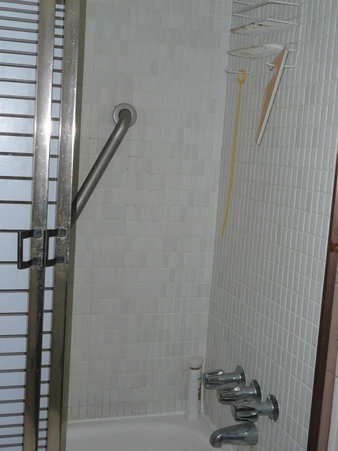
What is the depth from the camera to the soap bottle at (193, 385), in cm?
191.6
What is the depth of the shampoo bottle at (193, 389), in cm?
191.6
